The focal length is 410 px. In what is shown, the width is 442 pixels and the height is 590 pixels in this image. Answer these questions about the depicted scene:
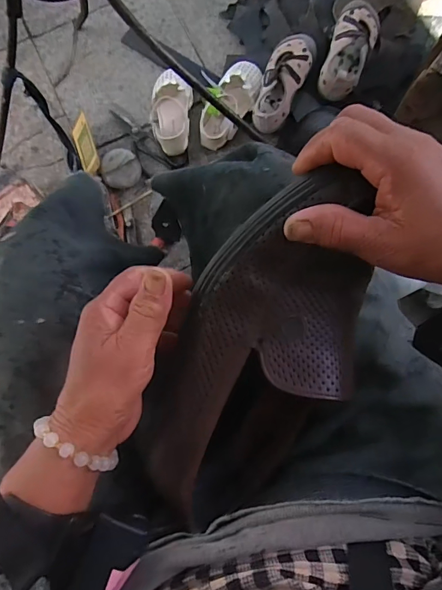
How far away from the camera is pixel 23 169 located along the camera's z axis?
0.827 m

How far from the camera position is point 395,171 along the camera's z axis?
215 millimetres

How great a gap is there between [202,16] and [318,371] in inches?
33.71

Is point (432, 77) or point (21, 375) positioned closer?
point (21, 375)

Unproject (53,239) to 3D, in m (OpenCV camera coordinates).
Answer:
(-0.150, -0.050, 0.374)

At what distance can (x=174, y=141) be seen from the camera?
0.758 meters

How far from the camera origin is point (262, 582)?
0.240 meters

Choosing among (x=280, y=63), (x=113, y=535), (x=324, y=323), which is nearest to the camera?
(x=113, y=535)

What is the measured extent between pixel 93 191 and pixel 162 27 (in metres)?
0.585

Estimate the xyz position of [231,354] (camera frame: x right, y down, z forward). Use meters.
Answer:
(0.007, 0.039, 0.270)

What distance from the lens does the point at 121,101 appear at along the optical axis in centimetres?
82.7

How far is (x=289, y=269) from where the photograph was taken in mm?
263

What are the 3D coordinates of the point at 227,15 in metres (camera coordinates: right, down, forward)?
(0.014, -0.565, 0.844)

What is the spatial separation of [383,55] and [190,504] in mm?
846

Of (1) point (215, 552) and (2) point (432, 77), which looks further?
(2) point (432, 77)

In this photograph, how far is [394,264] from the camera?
23.0cm

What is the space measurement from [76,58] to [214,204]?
67.8cm

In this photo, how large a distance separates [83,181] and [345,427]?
0.365 metres

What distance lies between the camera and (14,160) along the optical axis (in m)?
0.829

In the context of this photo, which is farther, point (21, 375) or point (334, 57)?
point (334, 57)

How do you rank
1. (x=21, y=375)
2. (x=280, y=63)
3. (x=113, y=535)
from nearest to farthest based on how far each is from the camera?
(x=113, y=535), (x=21, y=375), (x=280, y=63)

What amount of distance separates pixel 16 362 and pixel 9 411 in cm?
3.7

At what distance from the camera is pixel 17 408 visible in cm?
31.6
